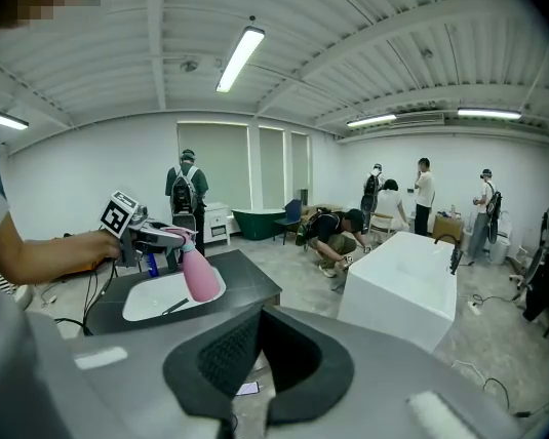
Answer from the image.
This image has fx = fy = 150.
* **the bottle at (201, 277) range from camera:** 34 cm
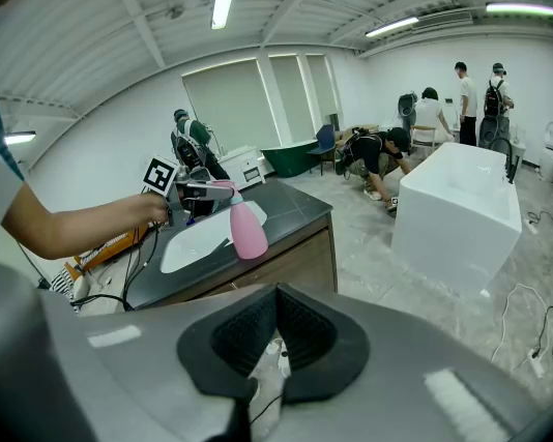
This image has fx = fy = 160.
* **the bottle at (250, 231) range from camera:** 40 cm
